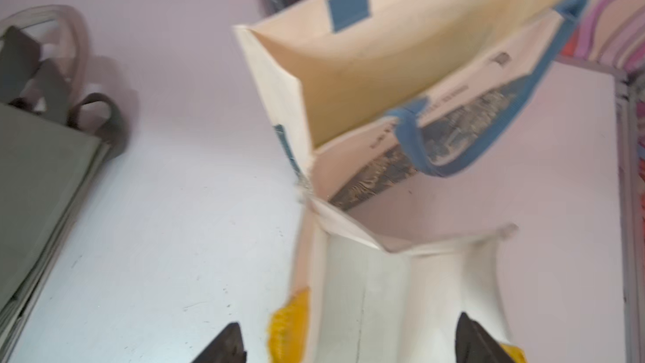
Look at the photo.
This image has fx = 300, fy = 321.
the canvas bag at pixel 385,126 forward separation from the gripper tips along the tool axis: 0.138 meters
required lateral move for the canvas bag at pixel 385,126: Right
